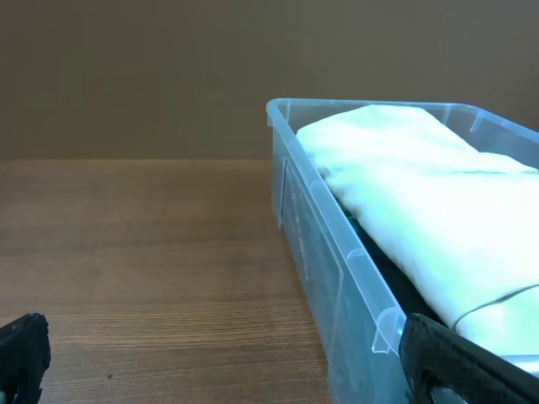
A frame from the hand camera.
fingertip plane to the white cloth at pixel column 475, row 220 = 14 centimeters
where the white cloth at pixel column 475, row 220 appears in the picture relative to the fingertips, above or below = above
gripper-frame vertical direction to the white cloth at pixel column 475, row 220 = down
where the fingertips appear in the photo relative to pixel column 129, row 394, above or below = above
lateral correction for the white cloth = right
